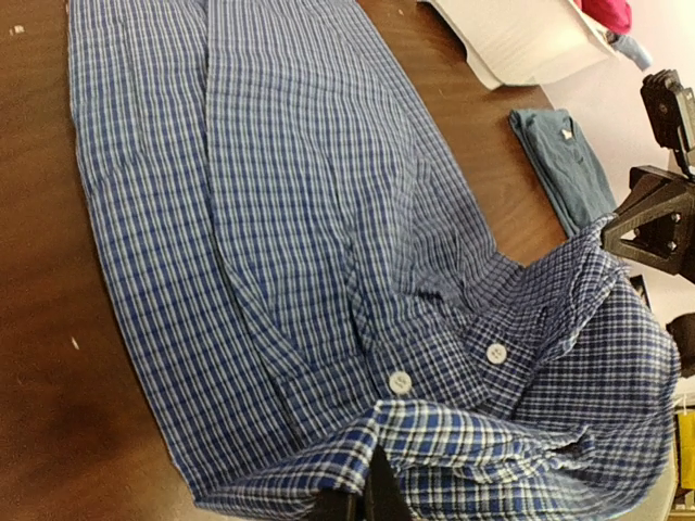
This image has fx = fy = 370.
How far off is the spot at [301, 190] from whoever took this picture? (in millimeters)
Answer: 217mm.
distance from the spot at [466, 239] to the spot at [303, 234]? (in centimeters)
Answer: 14.9cm.
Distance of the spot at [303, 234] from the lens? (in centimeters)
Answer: 21.3cm.
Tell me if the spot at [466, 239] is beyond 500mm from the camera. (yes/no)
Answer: No.
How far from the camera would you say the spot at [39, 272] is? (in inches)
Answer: 5.5in.
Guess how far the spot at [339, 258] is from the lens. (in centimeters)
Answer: 22.3cm.
